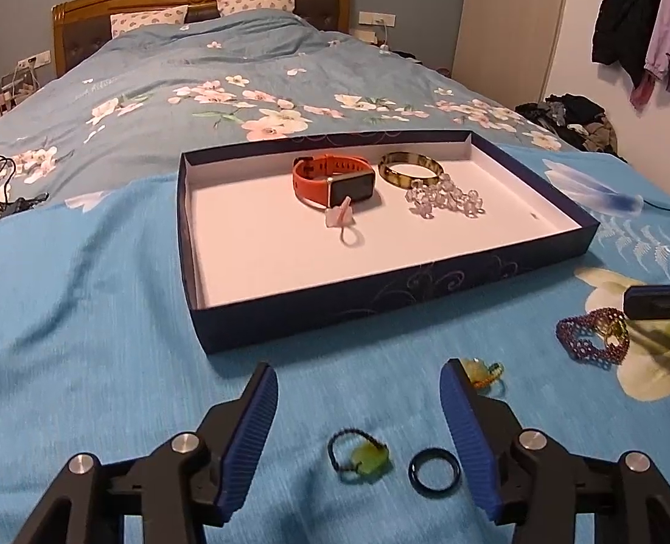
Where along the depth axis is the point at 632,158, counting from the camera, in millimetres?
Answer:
about 1264 millimetres
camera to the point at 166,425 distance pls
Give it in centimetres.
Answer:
about 14.5 centimetres
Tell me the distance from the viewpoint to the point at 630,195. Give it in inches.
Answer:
about 13.9 inches
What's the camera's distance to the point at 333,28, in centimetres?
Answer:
about 189.4 centimetres
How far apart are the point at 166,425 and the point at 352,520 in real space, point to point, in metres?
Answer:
about 0.089 metres
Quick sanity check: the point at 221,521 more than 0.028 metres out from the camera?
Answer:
yes
